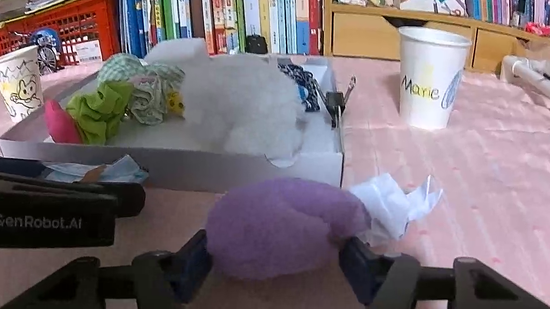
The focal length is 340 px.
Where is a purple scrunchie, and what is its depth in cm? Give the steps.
Position in the image: (280, 230)
Opposite edges: (207, 240), (367, 211)
Apparent size = √((367 - 207)² + (240 - 211)²) = 163 px
Real size ≈ 6.4 cm
Depth = focal length × real size / apparent size = 340 × 6.4 / 163 = 13.3 cm
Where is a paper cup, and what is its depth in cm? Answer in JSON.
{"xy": [429, 85], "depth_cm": 28.7}
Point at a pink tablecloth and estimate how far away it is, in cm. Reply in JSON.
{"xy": [507, 212], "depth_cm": 19.7}
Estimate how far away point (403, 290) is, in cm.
7.3
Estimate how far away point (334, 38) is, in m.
0.505
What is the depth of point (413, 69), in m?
0.290
